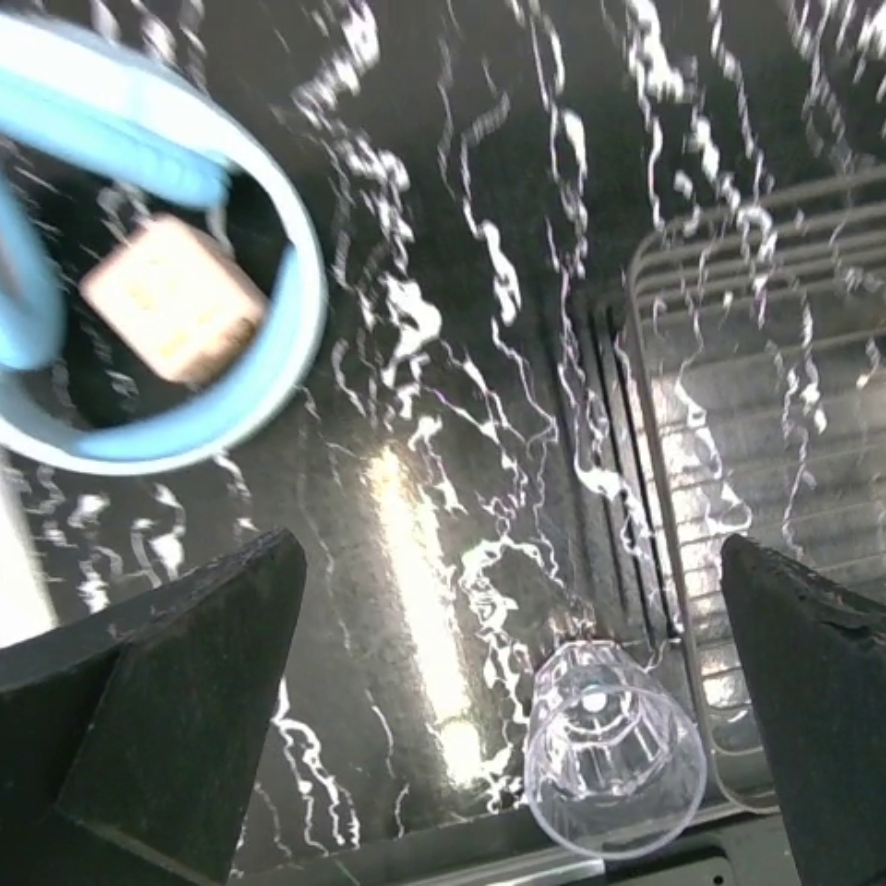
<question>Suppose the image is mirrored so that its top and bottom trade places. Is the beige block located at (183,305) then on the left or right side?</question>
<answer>left</answer>
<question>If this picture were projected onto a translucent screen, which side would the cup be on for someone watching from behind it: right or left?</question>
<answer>left</answer>
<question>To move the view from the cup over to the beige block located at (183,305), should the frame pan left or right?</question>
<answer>left</answer>
